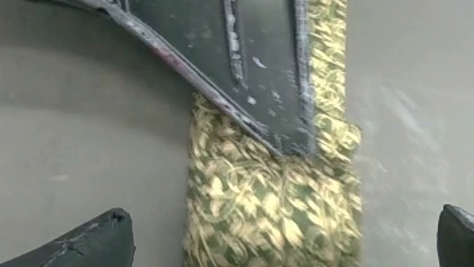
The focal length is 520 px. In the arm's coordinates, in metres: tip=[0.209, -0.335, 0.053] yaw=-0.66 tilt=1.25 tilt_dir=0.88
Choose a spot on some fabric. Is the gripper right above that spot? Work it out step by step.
Fabric: at (274, 219)
Going straight down, the gripper lands at: (280, 228)
Error right in the image ≈ -0.002 m
Error up in the image ≈ 0.004 m
Image right, in the arm's axes = (cos(yaw), sin(yaw)) = (cos(-0.66), sin(-0.66)) = (0.790, -0.613)
Image up, in the arm's axes = (-sin(yaw), cos(yaw)) = (0.613, 0.790)
Move = error right * image right + error up * image up = -0.002 * (0.790, -0.613) + 0.004 * (0.613, 0.790) = (0.001, 0.004) m
Goal = tip + move = (0.209, -0.335) + (0.001, 0.004) = (0.210, -0.331) m
Length of the move = sqrt(0.001^2 + 0.004^2) = 0.004 m
Lined up (within 0.02 m)? 0.004 < 0.02, so yes
